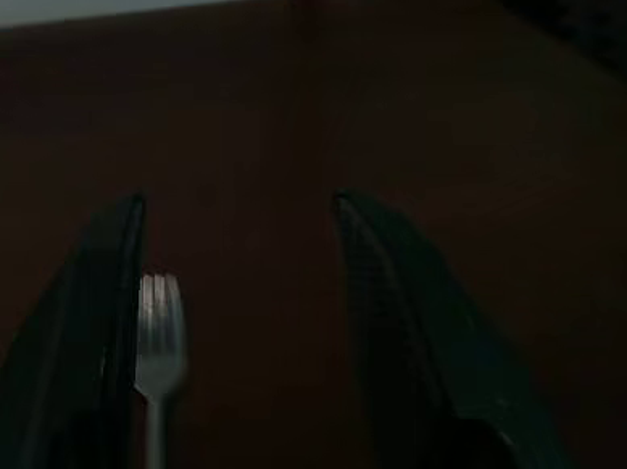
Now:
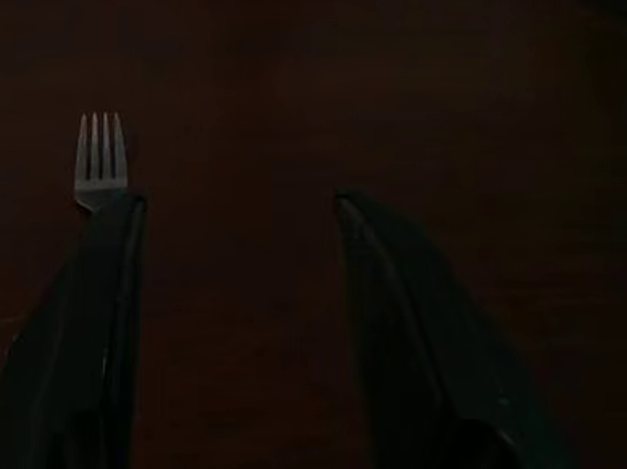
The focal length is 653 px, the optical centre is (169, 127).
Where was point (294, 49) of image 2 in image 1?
[354, 177]
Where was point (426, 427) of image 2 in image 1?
on the gripper
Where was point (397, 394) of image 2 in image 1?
on the gripper
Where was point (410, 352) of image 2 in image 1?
on the gripper
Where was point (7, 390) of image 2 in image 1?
on the gripper
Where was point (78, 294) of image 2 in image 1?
on the gripper
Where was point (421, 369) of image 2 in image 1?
on the gripper
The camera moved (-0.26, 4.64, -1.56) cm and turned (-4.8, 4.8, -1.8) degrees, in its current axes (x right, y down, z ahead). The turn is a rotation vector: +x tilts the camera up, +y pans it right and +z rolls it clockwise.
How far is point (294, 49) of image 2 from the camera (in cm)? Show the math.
In image 1: (354, 177)
Lens distortion: small
Without the rotation = (354, 177) rotated by (4.8, -4.8, 1.8) degrees = (295, 127)
Disparity in y = 127 - 49 = 78 px
Pixels from centre = 127 - 127 = 0 px
Depth = (focal length · move down - pixels from centre · move ahead) / disparity = (653 · 4.64 - 0 · (-1.56)) / 78 = (3029.92 - 0) / 78 = 3029.92 / 78 = 38.8 cm
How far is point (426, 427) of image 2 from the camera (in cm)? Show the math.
In image 1: it moves with the camera, so can't triangulate
Depth ≈ 6.9 cm
